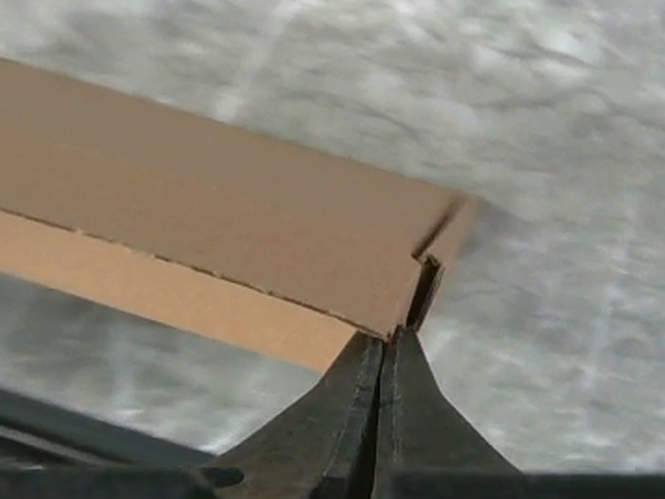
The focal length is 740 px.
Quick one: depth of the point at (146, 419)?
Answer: roughly 338 mm
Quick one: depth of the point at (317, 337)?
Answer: roughly 154 mm
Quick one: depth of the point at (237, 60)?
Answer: roughly 294 mm
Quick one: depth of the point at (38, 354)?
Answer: roughly 342 mm
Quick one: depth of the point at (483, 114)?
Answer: roughly 277 mm
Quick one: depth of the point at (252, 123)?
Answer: roughly 298 mm
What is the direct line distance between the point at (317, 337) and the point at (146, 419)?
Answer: roughly 209 mm
